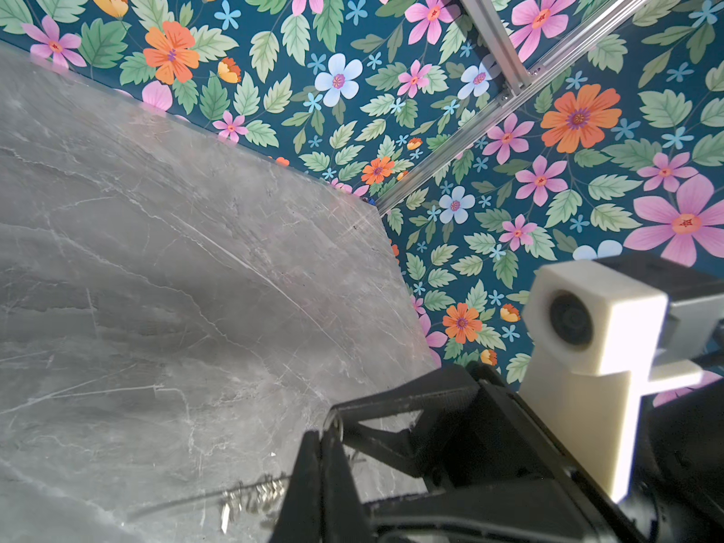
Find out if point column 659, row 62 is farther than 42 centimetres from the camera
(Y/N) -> Y
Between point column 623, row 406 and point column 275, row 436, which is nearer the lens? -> point column 623, row 406
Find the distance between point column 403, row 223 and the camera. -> 87.7 centimetres
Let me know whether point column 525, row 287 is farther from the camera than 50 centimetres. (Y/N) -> Y
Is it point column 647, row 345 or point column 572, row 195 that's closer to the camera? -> point column 647, row 345
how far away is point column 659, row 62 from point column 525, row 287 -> 40.8 centimetres
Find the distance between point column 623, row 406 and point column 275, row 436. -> 33.5 centimetres
